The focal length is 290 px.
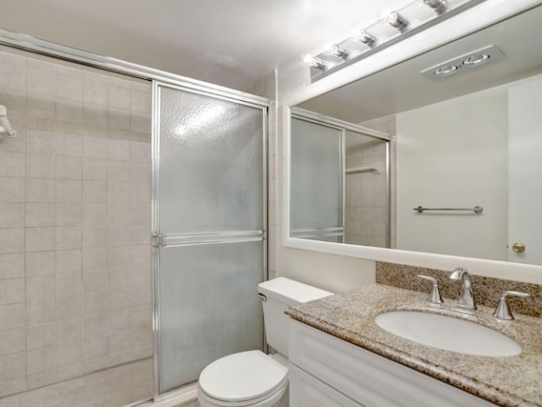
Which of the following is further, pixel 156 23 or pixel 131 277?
pixel 131 277

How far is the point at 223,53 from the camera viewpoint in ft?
6.35

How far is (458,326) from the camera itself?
0.98 m

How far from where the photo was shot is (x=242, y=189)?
6.63ft

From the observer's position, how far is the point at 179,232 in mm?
1742

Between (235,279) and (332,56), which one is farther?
(235,279)

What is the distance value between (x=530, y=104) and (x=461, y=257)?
0.60 meters

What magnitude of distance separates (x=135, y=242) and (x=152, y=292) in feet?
2.81

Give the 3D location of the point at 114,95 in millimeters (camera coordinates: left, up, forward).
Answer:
(1236, 853, 2325)

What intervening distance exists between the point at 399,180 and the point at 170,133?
1287 millimetres

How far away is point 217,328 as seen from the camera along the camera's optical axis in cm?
191

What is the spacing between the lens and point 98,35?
1747 mm

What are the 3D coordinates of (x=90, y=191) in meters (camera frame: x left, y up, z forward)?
(1.37, 0.09, 2.22)

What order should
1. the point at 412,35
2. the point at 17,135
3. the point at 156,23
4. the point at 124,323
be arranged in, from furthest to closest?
the point at 124,323 → the point at 17,135 → the point at 156,23 → the point at 412,35

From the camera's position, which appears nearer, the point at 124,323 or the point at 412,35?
the point at 412,35

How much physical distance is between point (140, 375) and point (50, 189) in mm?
1545

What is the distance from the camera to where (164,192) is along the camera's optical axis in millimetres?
1683

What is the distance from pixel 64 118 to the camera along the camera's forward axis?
7.00 feet

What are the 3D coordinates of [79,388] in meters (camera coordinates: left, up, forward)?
(1.36, -1.31, 2.09)

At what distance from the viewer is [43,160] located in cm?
206

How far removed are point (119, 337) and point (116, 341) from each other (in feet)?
0.10

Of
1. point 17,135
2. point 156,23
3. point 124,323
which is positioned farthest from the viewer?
point 124,323

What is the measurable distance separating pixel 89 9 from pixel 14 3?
1.13 ft
